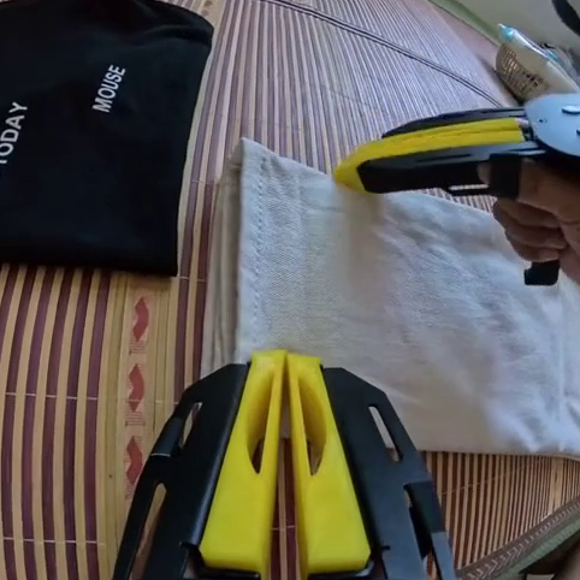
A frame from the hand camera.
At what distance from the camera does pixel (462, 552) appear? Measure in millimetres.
215 millimetres

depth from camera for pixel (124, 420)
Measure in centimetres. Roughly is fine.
16 centimetres

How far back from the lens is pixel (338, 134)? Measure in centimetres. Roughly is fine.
32 centimetres

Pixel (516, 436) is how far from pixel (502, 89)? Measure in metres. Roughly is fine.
0.90 metres

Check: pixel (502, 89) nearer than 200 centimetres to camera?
yep

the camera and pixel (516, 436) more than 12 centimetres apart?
yep

